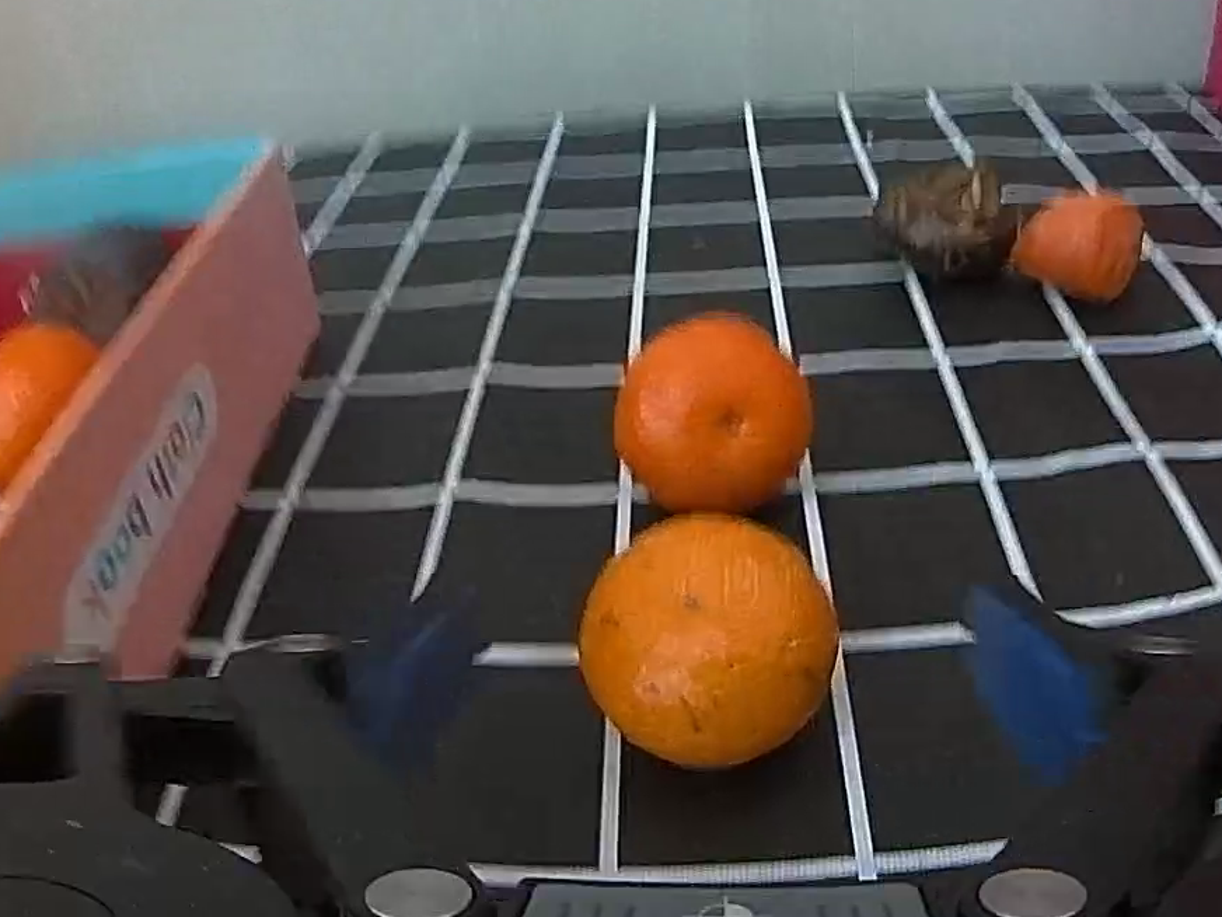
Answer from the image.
Operator: How wide does the dark wrinkled fruit at (949,225) measure?
Robot: Around 0.037 m across.
Operator: the large orange at (708,630) how wide
Robot: 0.038 m
Operator: How far is the small orange fruit at (38,363) away from the dark wrinkled fruit at (949,225)?
Robot: Roughly 0.241 m in a straight line.
Operator: depth of the dark wrinkled fruit at (949,225)
Robot: It's roughly 0.292 m from the lens.
Operator: Which of these is closer to the viewer: the small orange fruit at (38,363) or the large orange at (708,630)?
Robot: The large orange, by the look of it.
